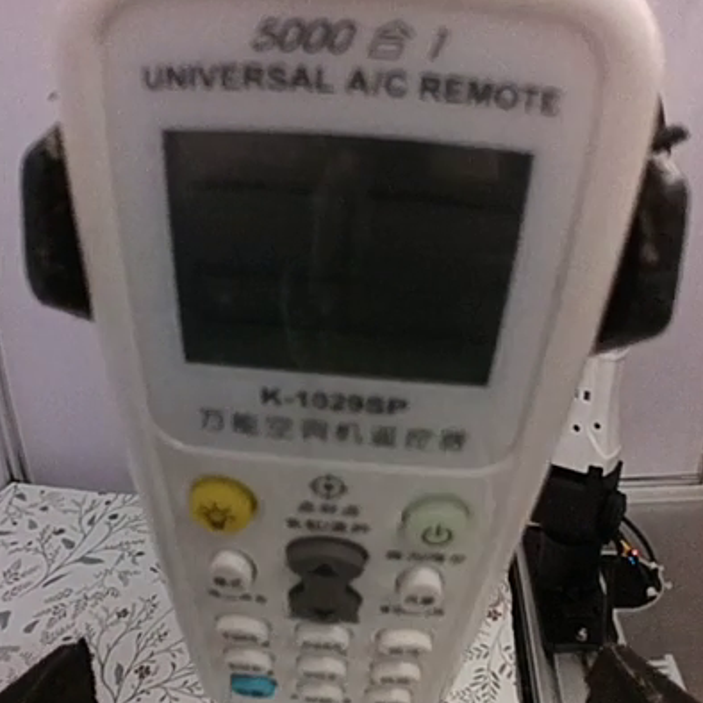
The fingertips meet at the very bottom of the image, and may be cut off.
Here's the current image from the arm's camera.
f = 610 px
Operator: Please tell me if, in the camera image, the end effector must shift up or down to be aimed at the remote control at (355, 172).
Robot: In the gripper's camera frame, the direction toward the remote control is up.
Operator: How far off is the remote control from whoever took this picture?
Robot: The remote control sits 45 millimetres from the camera.
